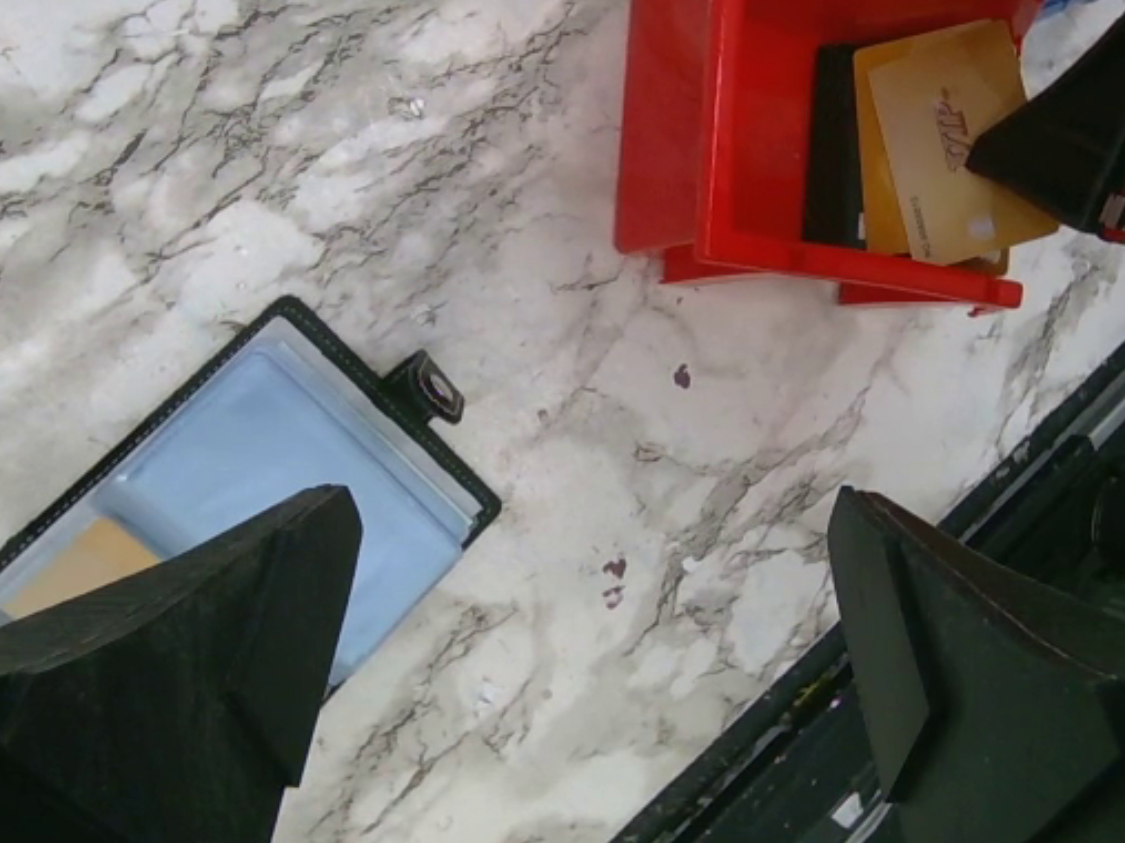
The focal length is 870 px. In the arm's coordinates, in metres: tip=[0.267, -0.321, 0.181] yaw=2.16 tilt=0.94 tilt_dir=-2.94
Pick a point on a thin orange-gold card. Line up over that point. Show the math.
Thin orange-gold card: at (80, 564)
Going straight down, the gripper lands at: (390, 446)
Error right in the picture: about -0.089 m
Error up in the picture: about -0.031 m
Picture right, in the arm's axes = (cos(yaw), sin(yaw)) = (cos(2.16), sin(2.16)) = (-0.556, 0.831)
Picture up, in the arm's axes = (-sin(yaw), cos(yaw)) = (-0.831, -0.556)
Move = error right * picture right + error up * picture up = -0.089 * (-0.556, 0.831) + (-0.031) * (-0.831, -0.556) = (0.075, -0.057) m
Goal = tip + move = (0.267, -0.321) + (0.075, -0.057) = (0.342, -0.378) m
Distance to move = sqrt(0.075^2 + (-0.057)^2) = 0.094 m
Already lined up (within 0.02 m)? 0.094 >= 0.02, so no
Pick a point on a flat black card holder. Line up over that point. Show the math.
Flat black card holder: at (302, 458)
Going straight down, the gripper lands at: (390, 446)
Error right in the picture: about -0.028 m
Error up in the picture: about -0.003 m
Picture right, in the arm's axes = (cos(yaw), sin(yaw)) = (cos(2.16), sin(2.16)) = (-0.556, 0.831)
Picture up, in the arm's axes = (-sin(yaw), cos(yaw)) = (-0.831, -0.556)
Move = error right * picture right + error up * picture up = -0.028 * (-0.556, 0.831) + (-0.003) * (-0.831, -0.556) = (0.018, -0.022) m
Goal = tip + move = (0.267, -0.321) + (0.018, -0.022) = (0.285, -0.343) m
Distance to move = sqrt(0.018^2 + (-0.022)^2) = 0.028 m
Already lined up (within 0.02 m)? 0.028 >= 0.02, so no
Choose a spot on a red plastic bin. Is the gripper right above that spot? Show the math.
Red plastic bin: at (691, 103)
Going straight down, the gripper lands at: (390, 446)
Error right in the picture: about 0.085 m
Error up in the picture: about 0.111 m
Picture right, in the arm's axes = (cos(yaw), sin(yaw)) = (cos(2.16), sin(2.16)) = (-0.556, 0.831)
Picture up, in the arm's axes = (-sin(yaw), cos(yaw)) = (-0.831, -0.556)
Move = error right * picture right + error up * picture up = 0.085 * (-0.556, 0.831) + 0.111 * (-0.831, -0.556) = (-0.140, 0.009) m
Goal = tip + move = (0.267, -0.321) + (-0.140, 0.009) = (0.127, -0.312) m
Distance to move = sqrt((-0.140)^2 + 0.009^2) = 0.140 m
Lined up (within 0.02 m)? 0.140 >= 0.02, so no
